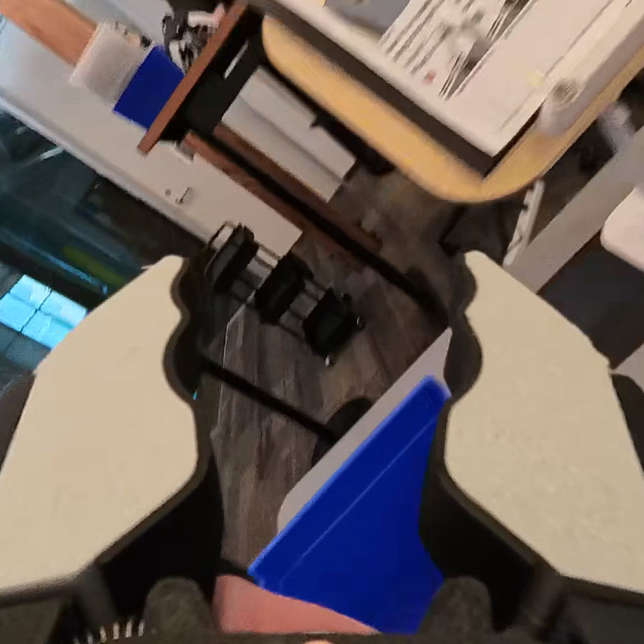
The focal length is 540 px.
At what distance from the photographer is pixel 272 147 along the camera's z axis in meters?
3.847

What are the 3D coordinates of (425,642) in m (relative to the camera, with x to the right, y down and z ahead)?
(0.010, 0.030, 0.053)

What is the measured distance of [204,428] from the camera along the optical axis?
81mm

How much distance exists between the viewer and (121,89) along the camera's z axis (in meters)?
1.411

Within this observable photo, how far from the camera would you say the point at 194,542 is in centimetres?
7.4

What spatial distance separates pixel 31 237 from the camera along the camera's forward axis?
192.26 inches

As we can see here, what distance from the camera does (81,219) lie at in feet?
16.217

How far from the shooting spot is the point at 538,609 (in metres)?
0.064

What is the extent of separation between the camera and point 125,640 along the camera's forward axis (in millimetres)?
54

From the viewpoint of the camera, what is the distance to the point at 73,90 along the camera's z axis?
11.630 ft
